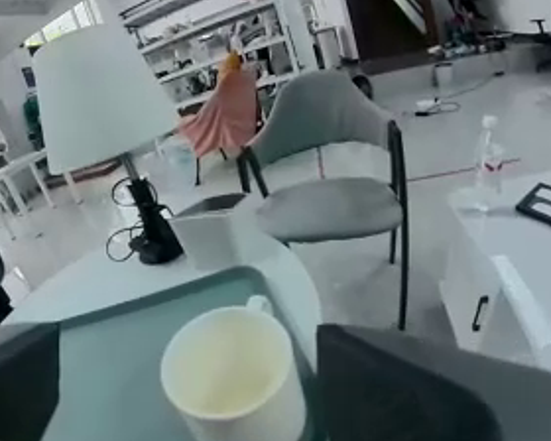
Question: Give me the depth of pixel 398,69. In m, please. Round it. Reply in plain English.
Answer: 3.5 metres or so.

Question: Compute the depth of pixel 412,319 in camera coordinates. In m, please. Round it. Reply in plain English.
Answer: Approximately 1.0 metres.

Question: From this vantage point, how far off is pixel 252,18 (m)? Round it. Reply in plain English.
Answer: Pixel 252,18 sits about 3.0 metres away.

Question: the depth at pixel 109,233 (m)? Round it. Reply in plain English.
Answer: It's about 2.1 metres away.

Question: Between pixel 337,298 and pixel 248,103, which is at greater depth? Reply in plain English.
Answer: Pixel 248,103 is the more distant one.

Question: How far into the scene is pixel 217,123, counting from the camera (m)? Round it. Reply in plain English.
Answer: The camera is 2.2 metres from pixel 217,123.

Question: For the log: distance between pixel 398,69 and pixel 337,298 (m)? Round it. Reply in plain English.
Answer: About 3.4 metres.

